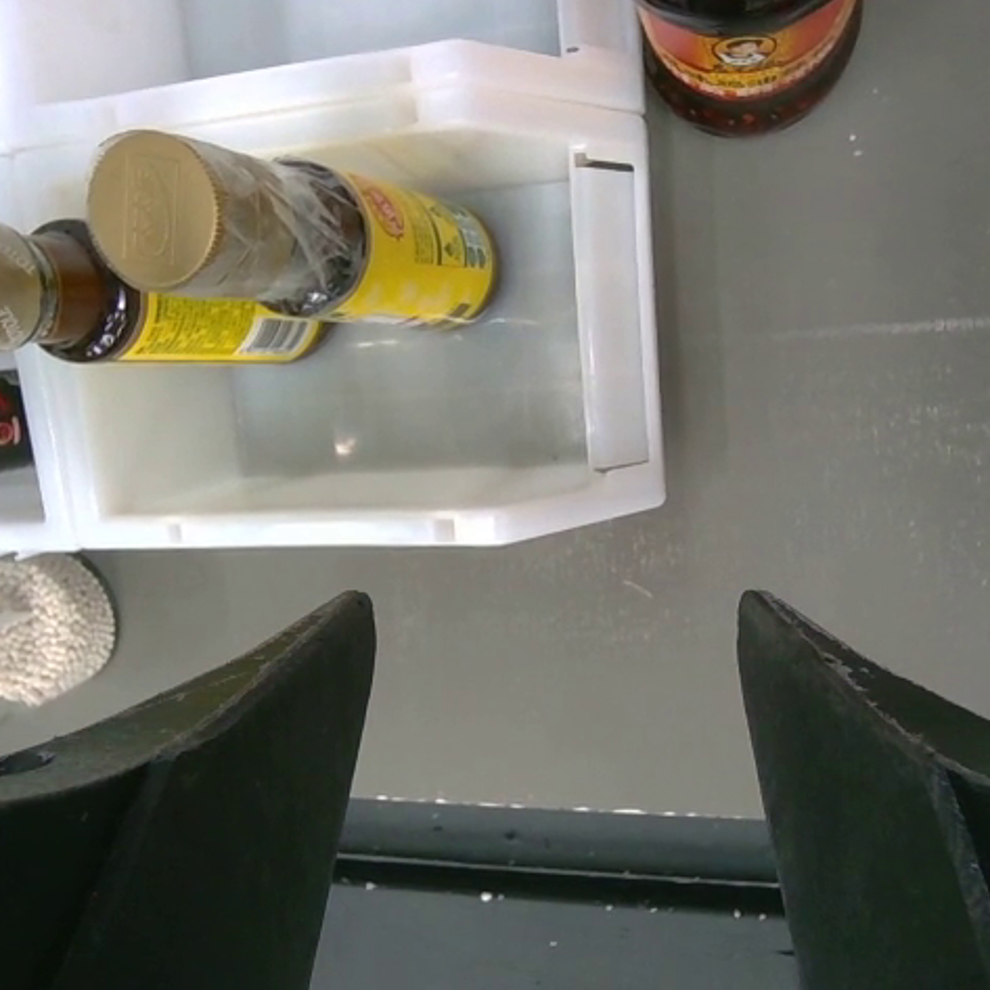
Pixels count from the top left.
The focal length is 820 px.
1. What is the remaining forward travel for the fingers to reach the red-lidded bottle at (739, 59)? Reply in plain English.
The gripper's remaining advance to be level with the red-lidded bottle at (739, 59) is 12.8 cm.
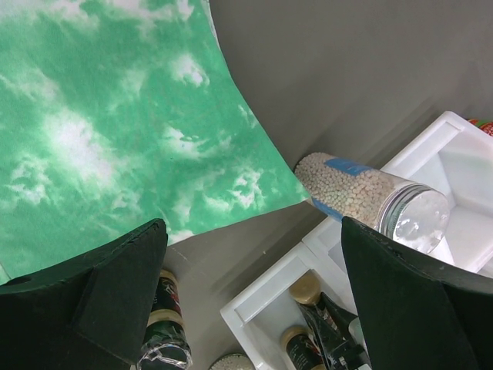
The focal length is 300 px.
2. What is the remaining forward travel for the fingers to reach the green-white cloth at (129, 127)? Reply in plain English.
The gripper's remaining advance to be level with the green-white cloth at (129, 127) is 11.0 cm.
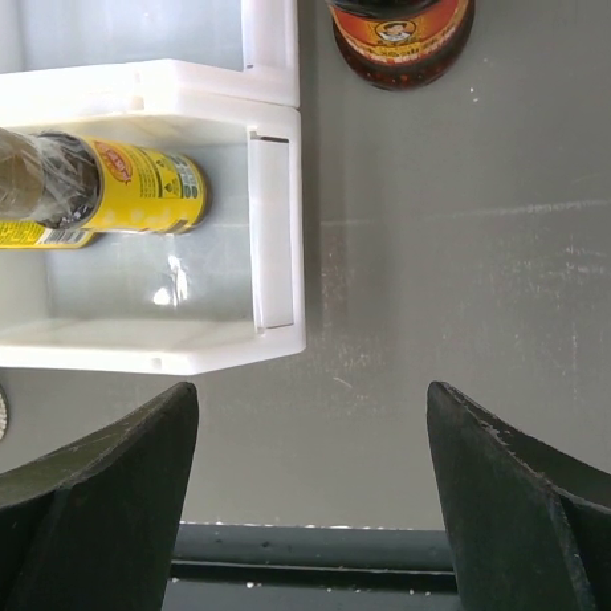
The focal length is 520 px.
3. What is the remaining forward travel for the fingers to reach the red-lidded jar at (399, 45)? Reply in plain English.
The gripper's remaining advance to be level with the red-lidded jar at (399, 45) is 13.4 cm.
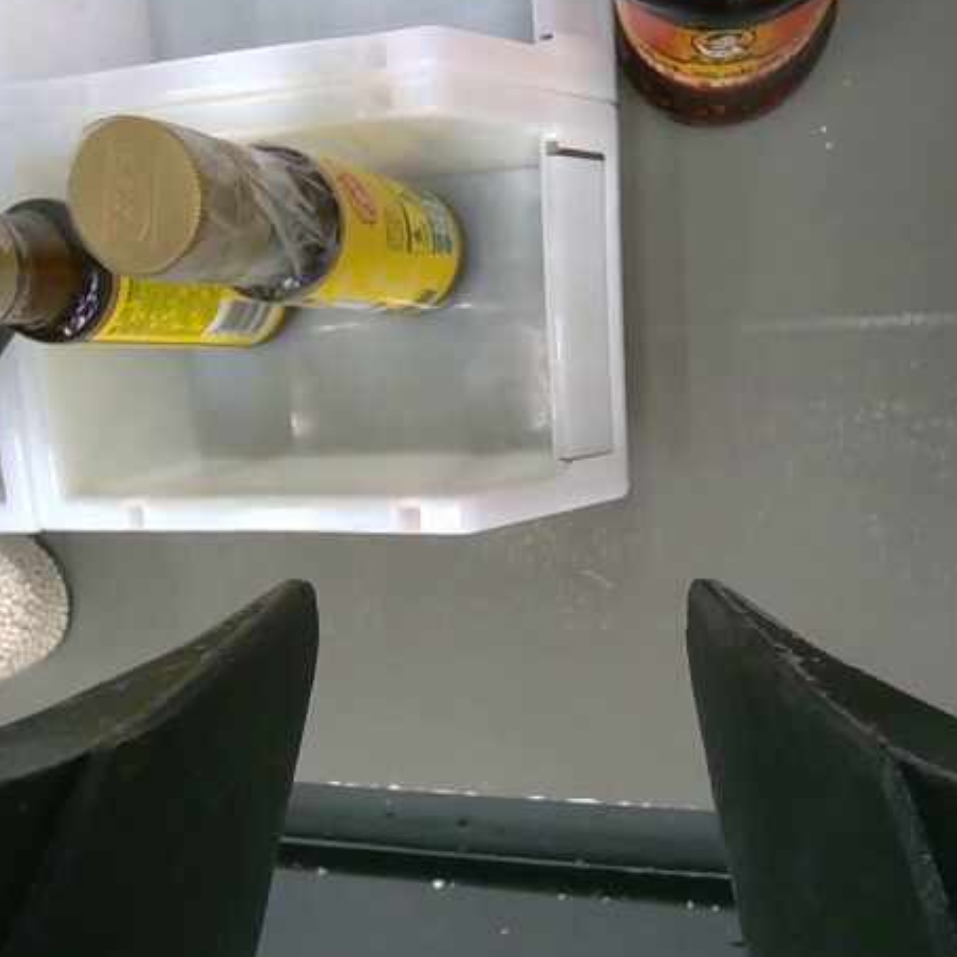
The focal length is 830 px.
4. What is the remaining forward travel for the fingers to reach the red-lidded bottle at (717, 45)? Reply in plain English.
The gripper's remaining advance to be level with the red-lidded bottle at (717, 45) is 12.4 cm.
